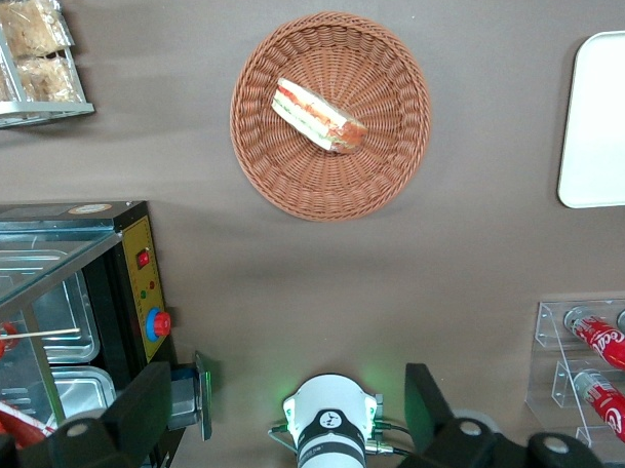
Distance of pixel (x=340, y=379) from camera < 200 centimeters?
yes
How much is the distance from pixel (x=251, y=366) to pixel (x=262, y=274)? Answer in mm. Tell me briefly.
The Euclidean distance from pixel (x=251, y=366) to pixel (x=262, y=274) measures 203 millimeters.
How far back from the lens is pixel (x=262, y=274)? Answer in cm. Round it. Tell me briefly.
Measured from the camera, pixel (x=262, y=274) is 72 centimeters away.
